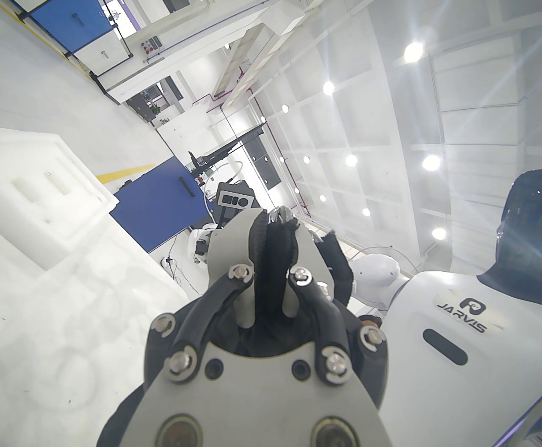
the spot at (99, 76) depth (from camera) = 3656 mm.
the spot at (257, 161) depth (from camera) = 6525 mm.
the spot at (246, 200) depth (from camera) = 362 mm.
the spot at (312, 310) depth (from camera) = 80 mm.
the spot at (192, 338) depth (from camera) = 64 mm.
